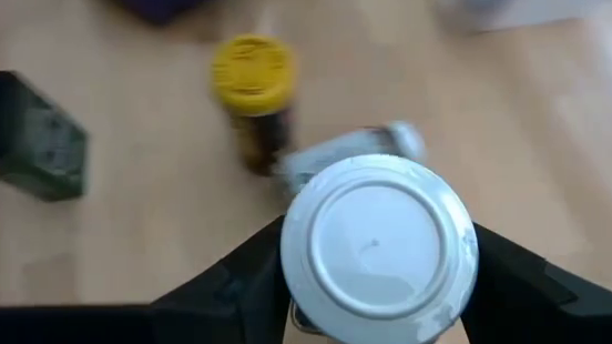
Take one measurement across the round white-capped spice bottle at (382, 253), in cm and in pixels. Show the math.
Physical size ≈ 4.5 cm
Endpoints: (281, 253), (478, 253)
Size in the image = 478 − 281 = 197 px
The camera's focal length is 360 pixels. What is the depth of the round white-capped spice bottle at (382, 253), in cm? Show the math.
Distance from the camera = focal length × physical size ÷ size in the image = 360 × 4.5 ÷ 197 = 8.2 cm
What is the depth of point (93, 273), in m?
0.263
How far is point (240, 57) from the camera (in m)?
0.208
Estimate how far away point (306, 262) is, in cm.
8.3
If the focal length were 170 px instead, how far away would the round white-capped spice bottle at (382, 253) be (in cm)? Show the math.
Distance from the camera = focal length × physical size ÷ size in the image = 170 × 4.5 ÷ 197 = 3.9 cm
